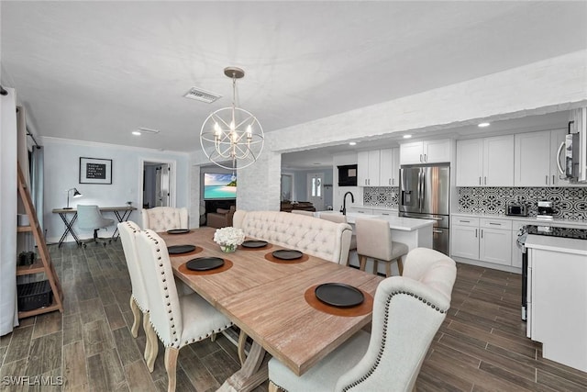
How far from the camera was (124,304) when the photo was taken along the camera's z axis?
2.70m

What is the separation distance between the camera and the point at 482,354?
6.39 feet

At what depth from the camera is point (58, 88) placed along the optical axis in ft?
8.25

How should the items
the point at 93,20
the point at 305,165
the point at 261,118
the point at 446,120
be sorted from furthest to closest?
the point at 305,165 > the point at 261,118 > the point at 446,120 > the point at 93,20

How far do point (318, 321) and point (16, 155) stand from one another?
2.93 meters

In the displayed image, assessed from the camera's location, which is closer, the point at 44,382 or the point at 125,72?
the point at 44,382

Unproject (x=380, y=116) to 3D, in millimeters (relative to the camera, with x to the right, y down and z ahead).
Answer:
(1006, -926, 2836)

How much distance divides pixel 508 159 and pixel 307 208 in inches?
200

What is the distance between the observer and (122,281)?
10.8ft

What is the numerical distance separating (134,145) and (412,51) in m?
6.37

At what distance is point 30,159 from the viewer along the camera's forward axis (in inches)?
179

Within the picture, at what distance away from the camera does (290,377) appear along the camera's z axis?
1106mm

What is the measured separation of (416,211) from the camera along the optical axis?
4719mm

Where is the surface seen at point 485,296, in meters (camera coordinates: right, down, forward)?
(2.34, 1.23, 2.97)

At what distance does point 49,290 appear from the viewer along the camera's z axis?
2.58m

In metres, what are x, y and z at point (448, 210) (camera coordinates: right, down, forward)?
(2.77, 0.26, 4.38)

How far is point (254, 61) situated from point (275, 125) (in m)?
1.91

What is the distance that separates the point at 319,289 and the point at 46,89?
337cm

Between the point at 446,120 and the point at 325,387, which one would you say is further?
the point at 446,120

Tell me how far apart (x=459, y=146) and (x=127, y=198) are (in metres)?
7.57

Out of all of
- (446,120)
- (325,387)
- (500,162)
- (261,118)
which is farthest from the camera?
(500,162)

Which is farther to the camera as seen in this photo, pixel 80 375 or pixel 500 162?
pixel 500 162

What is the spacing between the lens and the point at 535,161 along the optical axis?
3.81m
